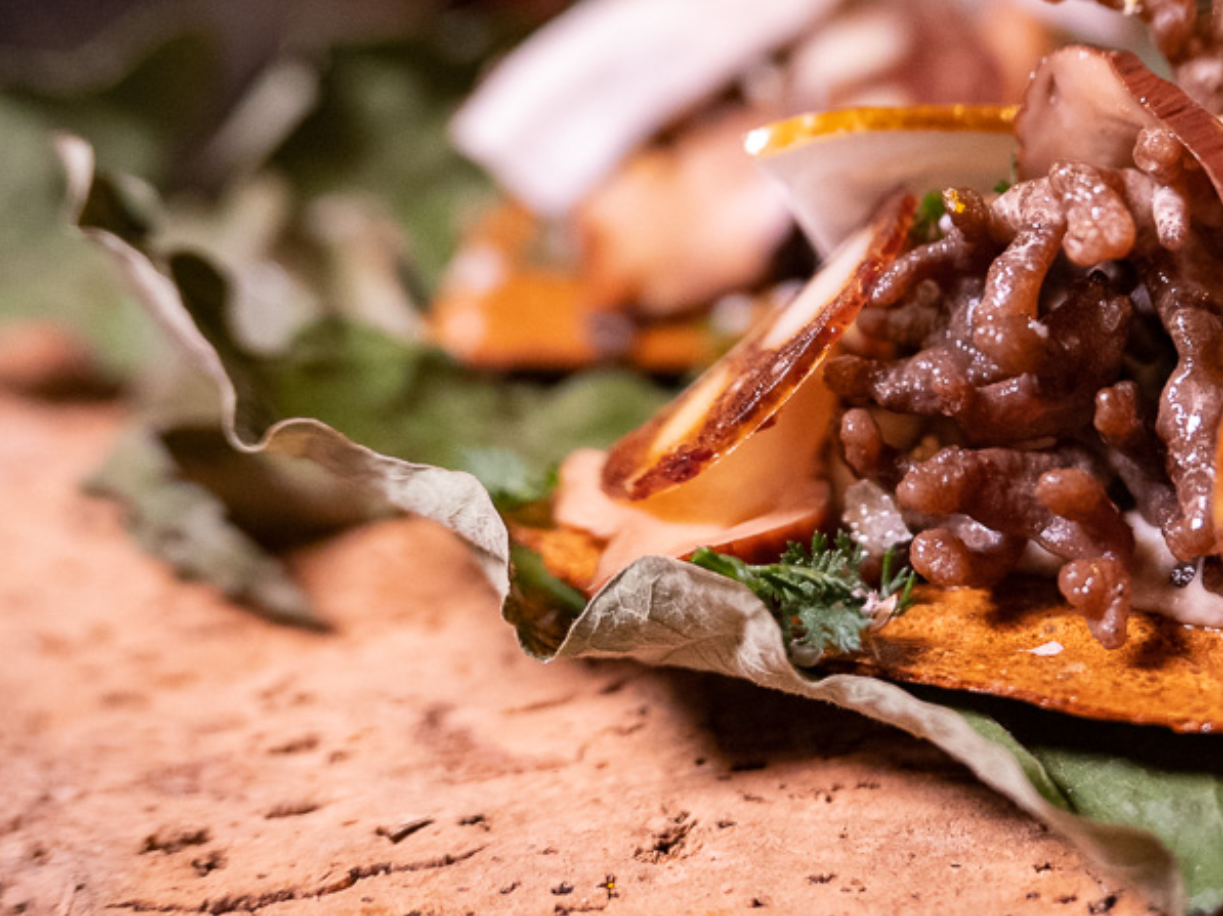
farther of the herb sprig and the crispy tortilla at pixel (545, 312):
crispy tortilla
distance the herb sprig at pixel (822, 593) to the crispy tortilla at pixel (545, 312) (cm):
9.1
